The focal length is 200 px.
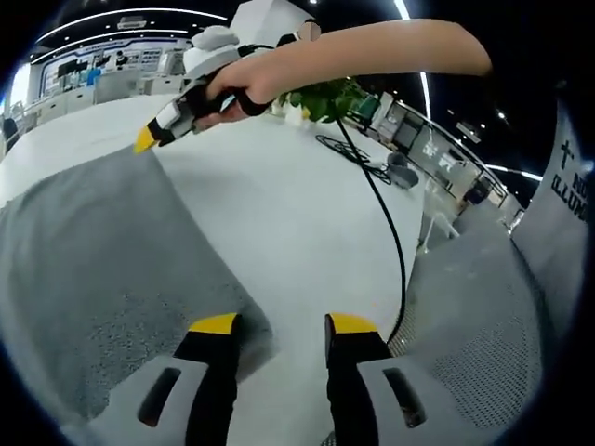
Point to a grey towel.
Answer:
(102, 269)

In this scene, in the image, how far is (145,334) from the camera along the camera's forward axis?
0.10 meters

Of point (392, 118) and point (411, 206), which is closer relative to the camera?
point (411, 206)

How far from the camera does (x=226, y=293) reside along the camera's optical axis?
151mm

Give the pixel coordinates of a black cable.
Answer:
(390, 223)

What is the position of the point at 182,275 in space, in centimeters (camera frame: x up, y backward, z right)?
(-4.1, -14.6, -9.1)

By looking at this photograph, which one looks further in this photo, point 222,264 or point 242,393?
point 222,264

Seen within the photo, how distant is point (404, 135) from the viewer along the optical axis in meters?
4.66

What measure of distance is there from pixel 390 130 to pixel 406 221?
6.01m

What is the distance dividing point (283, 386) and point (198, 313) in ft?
0.27

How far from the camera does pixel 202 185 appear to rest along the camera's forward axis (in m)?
0.24

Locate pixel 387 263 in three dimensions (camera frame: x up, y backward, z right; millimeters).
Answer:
(-53, -260, 140)

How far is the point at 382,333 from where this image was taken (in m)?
0.17

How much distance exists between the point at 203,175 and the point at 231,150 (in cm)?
11.6

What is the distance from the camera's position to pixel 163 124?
0.18m

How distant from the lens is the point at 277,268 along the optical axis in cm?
19.0

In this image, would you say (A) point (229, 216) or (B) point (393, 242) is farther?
(B) point (393, 242)

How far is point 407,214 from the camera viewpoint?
44.7 cm

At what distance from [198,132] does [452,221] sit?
5.776 ft
